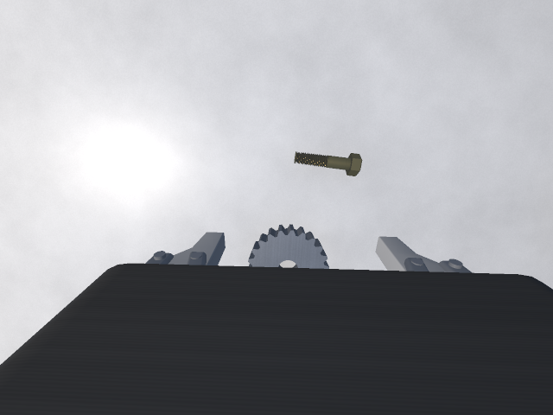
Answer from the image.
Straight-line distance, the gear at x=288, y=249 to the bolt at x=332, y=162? approx. 0.062 meters
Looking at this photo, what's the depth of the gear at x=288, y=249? approx. 0.148 meters
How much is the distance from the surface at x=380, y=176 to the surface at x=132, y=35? approx. 0.183 meters
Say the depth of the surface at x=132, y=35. approx. 0.145 meters
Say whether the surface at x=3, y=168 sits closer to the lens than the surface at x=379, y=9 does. nope
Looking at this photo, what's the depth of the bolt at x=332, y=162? approx. 0.145 meters
